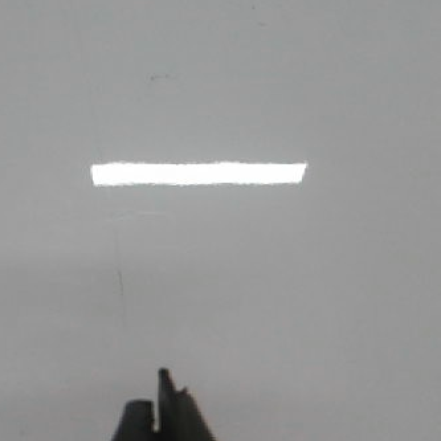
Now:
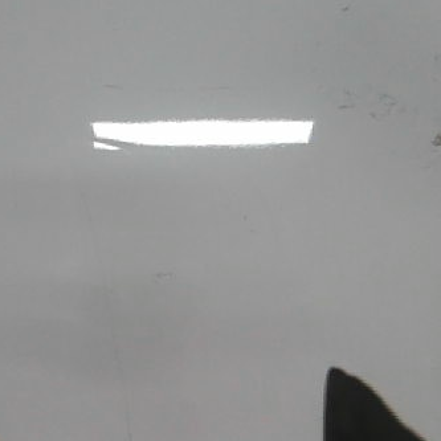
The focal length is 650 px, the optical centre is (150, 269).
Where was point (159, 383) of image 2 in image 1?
[153, 210]
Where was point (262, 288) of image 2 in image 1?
[273, 92]
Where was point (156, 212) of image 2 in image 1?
[149, 0]
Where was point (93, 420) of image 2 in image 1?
[74, 256]
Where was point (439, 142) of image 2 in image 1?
out of view
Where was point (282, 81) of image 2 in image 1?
out of view
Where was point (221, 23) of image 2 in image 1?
out of view
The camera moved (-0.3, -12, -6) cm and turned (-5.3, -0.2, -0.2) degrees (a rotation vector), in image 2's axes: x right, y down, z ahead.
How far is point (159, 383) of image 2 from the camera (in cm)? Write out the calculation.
Same point in image 1: (153, 210)
Lens distortion: small
Without the rotation = (153, 210) rotated by (5.3, 0.2, 0.2) degrees = (156, 149)
Shift in y = 149 − 383 = -234 px
Pixels from centre = 149 − 269 = -120 px
Depth = (focal length × move down − pixels from centre × move ahead) / shift = (650 × (-12) − (-120) × (-6)) / (-234) = (-7800 − 720) / (-234) = -8520 / (-234) = 36.4 cm
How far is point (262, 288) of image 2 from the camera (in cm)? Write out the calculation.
Same point in image 1: (273, 92)
Lens distortion: small
Without the rotation = (273, 92) rotated by (5.3, 0.2, 0.2) degrees = (280, 26)
Shift in y = 26 − 288 = -262 px
Pixels from centre = 26 − 269 = -243 px
Depth = (focal length × move down − pixels from centre × move ahead) / shift = (650 × (-12) − (-243) × (-6)) / (-262) = (-7800 − 1458) / (-262) = -9258 / (-262) = 35.3 cm
